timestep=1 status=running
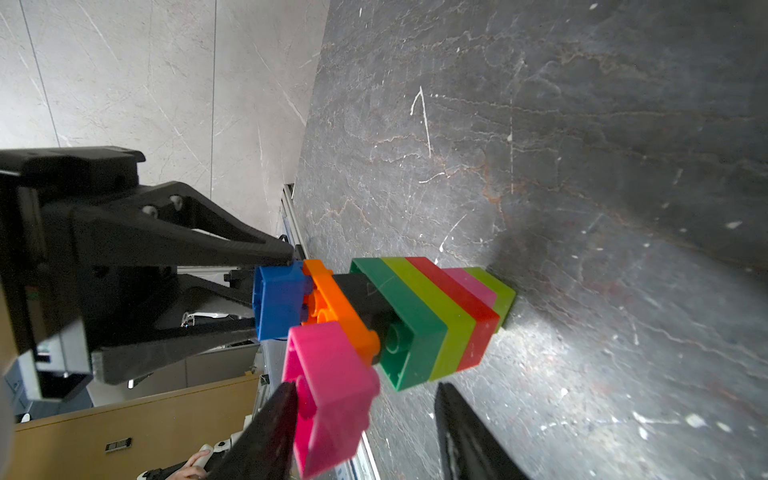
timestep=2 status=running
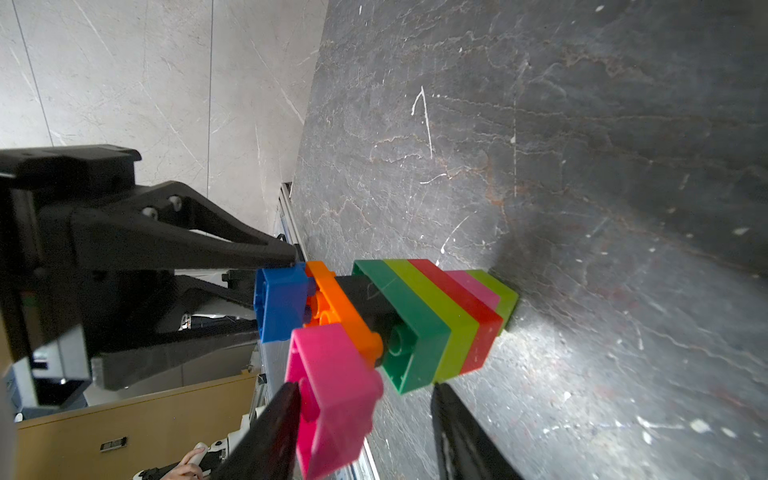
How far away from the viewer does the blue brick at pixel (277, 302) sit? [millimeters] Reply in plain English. The camera is separated from the blue brick at pixel (277, 302) by 128 millimeters.
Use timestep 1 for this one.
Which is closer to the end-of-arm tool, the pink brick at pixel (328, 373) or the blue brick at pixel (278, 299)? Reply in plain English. Out of the pink brick at pixel (328, 373) and the blue brick at pixel (278, 299), the TCP is closer to the pink brick.
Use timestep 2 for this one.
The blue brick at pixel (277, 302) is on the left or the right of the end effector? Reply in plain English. Relative to the end effector, the blue brick at pixel (277, 302) falls on the left.
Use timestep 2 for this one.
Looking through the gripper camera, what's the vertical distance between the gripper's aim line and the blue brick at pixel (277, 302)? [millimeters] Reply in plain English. From the hand camera's perspective, the blue brick at pixel (277, 302) is offset from the gripper centerline by 6 millimeters up.
